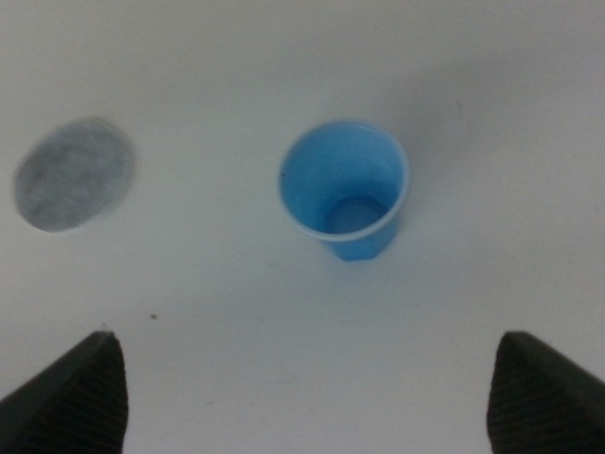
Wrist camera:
fingertips → the cup:
10.5in
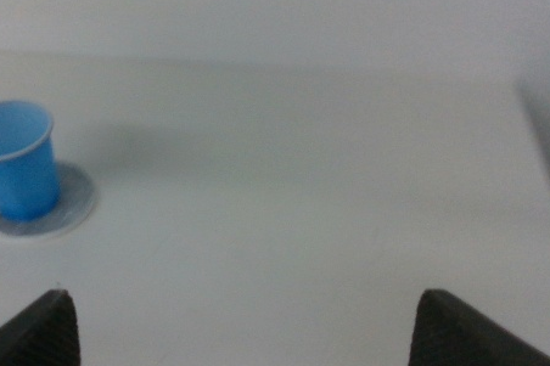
fingertips → the cup near (x=13, y=158):
12.0in
